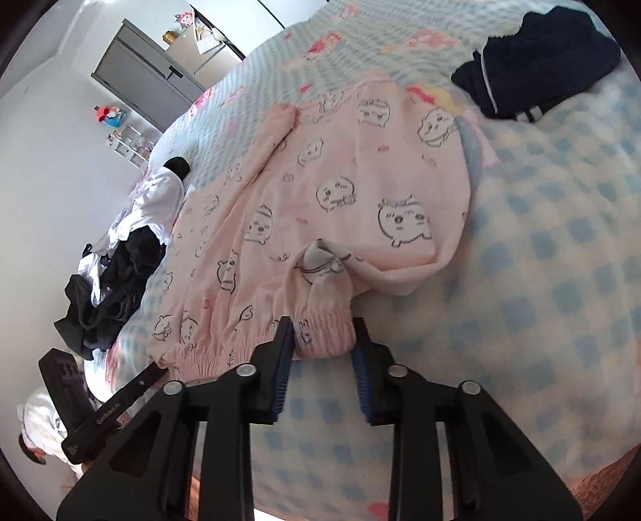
Prompt: Say the depth of the surface at [156, 89].
Response: About 182.4 cm

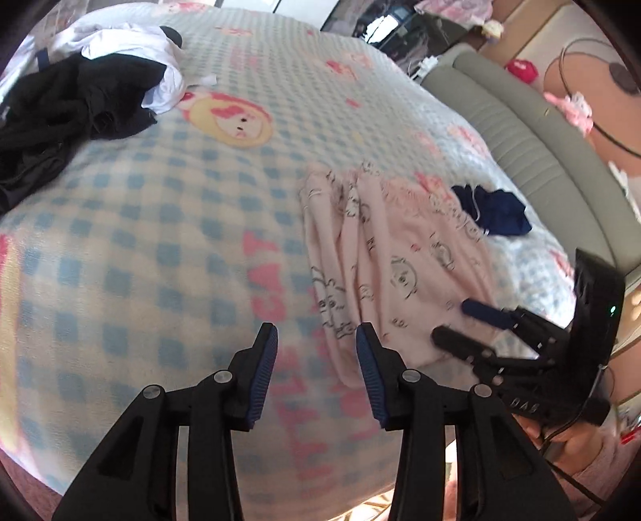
Prompt: Say the depth of the surface at [331, 55].
Response: About 64.8 cm

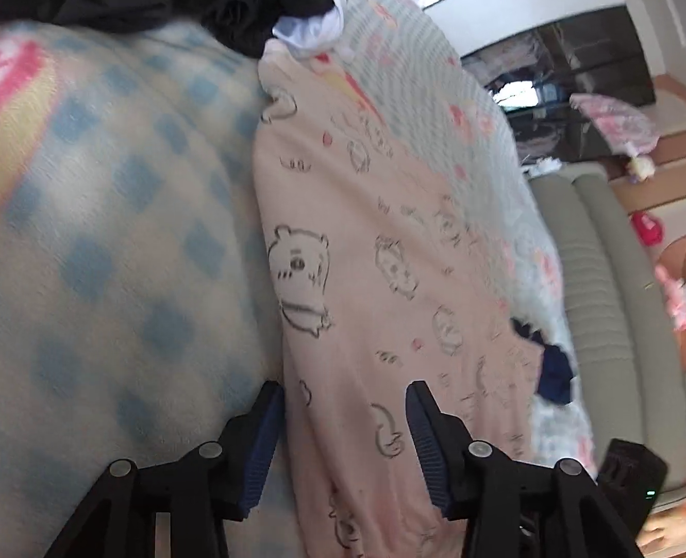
Prompt: Say the depth of the surface at [113, 384].
Response: About 6.2 cm

